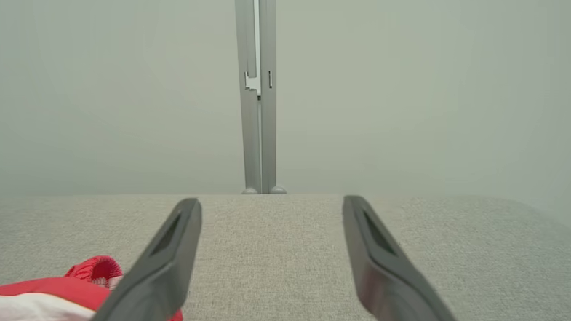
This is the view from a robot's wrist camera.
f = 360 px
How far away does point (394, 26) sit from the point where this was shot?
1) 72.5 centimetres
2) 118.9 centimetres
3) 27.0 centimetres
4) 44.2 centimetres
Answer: 1)
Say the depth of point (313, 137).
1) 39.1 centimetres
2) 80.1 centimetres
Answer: 2)
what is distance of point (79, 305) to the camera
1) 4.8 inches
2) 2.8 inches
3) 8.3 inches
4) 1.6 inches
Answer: 3)
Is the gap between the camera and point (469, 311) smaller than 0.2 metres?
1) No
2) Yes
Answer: 1)
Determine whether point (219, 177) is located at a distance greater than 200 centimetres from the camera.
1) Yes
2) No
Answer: 2)
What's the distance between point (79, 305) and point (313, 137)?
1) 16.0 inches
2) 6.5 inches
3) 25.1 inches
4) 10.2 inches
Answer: 3)
